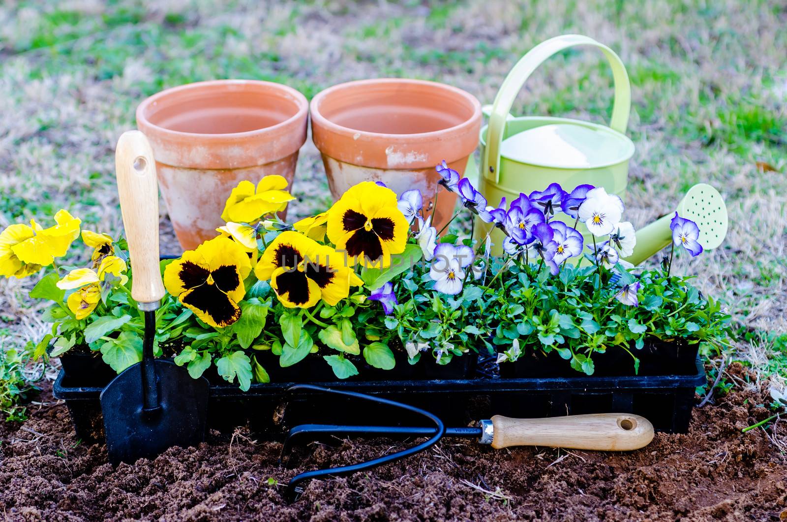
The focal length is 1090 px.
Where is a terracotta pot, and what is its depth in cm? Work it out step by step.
Location: (219, 144)
Opposite edges: (162, 190), (294, 89)
Size in pixels = √((294 - 162)² + (190 - 89)²) = 166 px
Actual size ≈ 15.7 cm
Depth = focal length · actual size / size in pixels = 1090 · 15.7 / 166 = 103.1 cm
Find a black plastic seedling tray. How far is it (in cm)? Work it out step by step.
Location: (431, 397)
Opposite edges: (67, 406), (704, 382)
Size in pixels = √((704 - 67)² + (406 - 382)²) = 637 px
Actual size ≈ 52.4 cm
Depth = focal length · actual size / size in pixels = 1090 · 52.4 / 637 = 89.7 cm
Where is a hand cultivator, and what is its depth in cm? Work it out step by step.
Location: (484, 431)
Opposite edges: (286, 440), (651, 428)
Size in pixels = √((651 - 286)² + (440 - 428)²) = 365 px
Actual size ≈ 29.3 cm
Depth = focal length · actual size / size in pixels = 1090 · 29.3 / 365 = 87.5 cm
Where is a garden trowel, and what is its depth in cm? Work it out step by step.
Location: (150, 381)
Opposite edges: (134, 131), (155, 455)
Size in pixels = √((155 - 134)² + (455 - 131)²) = 325 px
Actual size ≈ 25.7 cm
Depth = focal length · actual size / size in pixels = 1090 · 25.7 / 325 = 86.2 cm
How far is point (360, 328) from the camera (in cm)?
88.3
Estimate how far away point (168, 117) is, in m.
1.08
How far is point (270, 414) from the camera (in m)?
0.90
